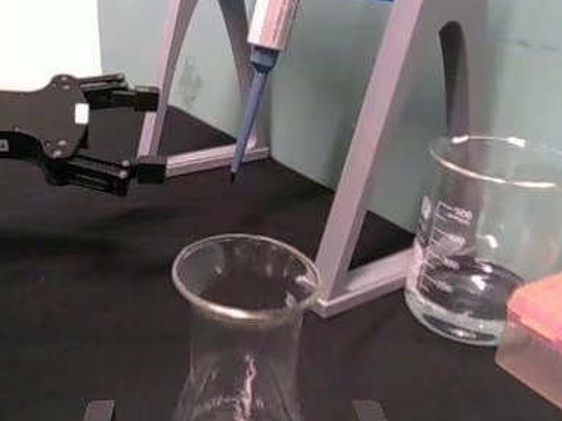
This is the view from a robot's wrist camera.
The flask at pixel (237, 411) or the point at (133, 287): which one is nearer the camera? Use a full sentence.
Depth-wise, of the flask at pixel (237, 411) and the point at (133, 287), the nearer is the flask at pixel (237, 411).
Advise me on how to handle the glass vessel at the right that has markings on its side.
Grip it gently and keep it upright.
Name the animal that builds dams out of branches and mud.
Beavers build dams out of branches and mud.
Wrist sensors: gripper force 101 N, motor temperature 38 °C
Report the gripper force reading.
101 N
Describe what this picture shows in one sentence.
A black robotic gripper is beside a pipette hanging on a grey stand, with glass lab vessels and a pinkish-orange lidded box on a dark surface.
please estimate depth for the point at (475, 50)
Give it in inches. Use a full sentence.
The point at (475, 50) is at a depth of 15.7 in.
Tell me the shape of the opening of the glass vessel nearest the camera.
Its opening is round, with a flared rim.
